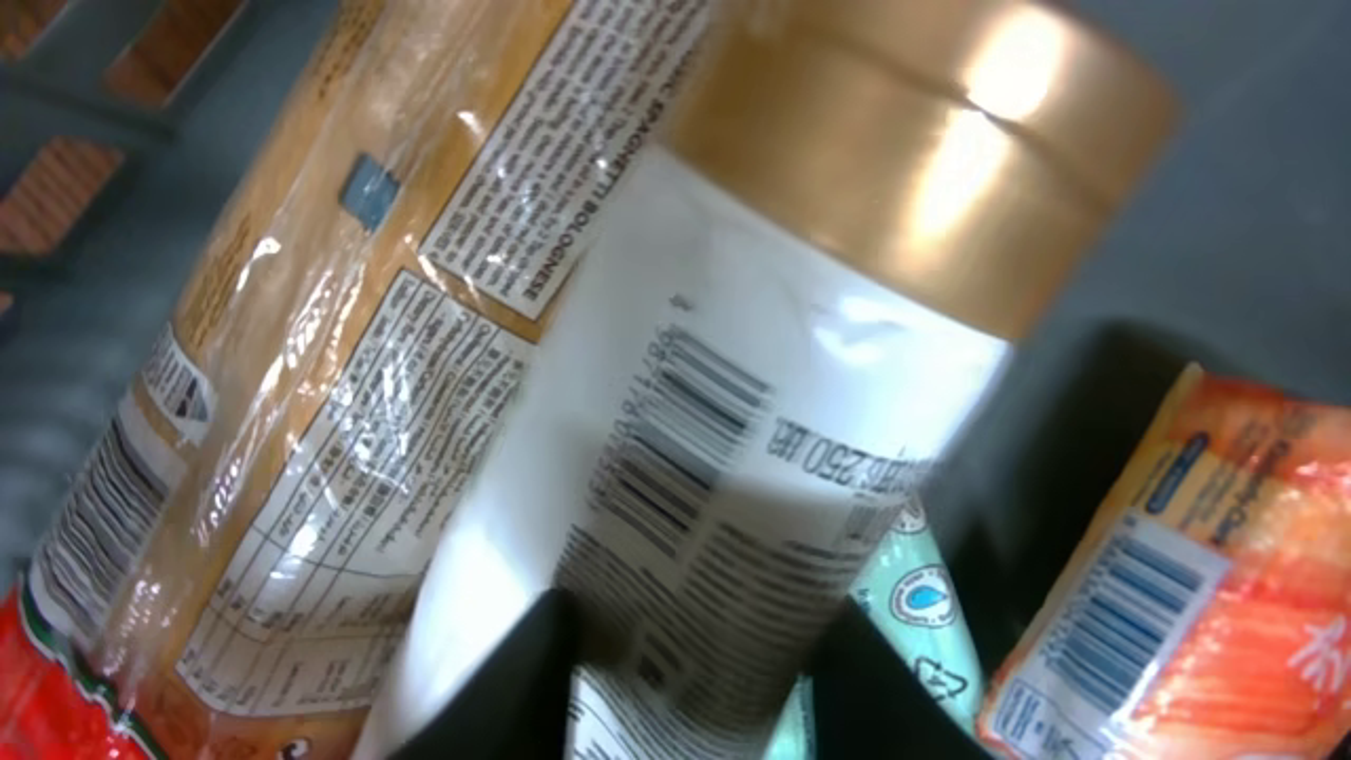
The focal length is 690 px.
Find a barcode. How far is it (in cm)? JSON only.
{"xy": [691, 412], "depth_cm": 7.4}
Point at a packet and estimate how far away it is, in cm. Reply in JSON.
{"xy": [1178, 661], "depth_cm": 10.0}
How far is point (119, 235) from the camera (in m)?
0.133
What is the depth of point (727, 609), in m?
0.078
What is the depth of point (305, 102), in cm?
10.2
